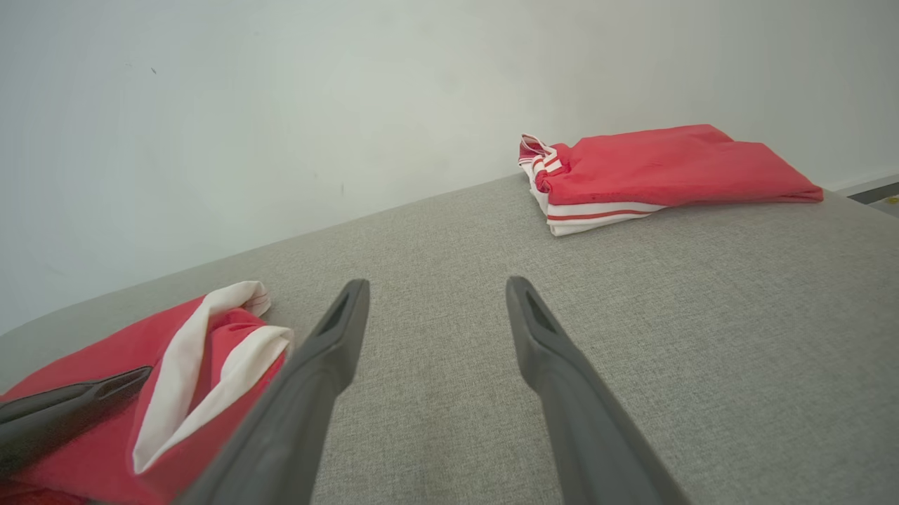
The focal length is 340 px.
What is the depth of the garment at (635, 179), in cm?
26.6
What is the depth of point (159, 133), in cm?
52.1
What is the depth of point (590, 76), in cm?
53.5
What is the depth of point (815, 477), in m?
0.120
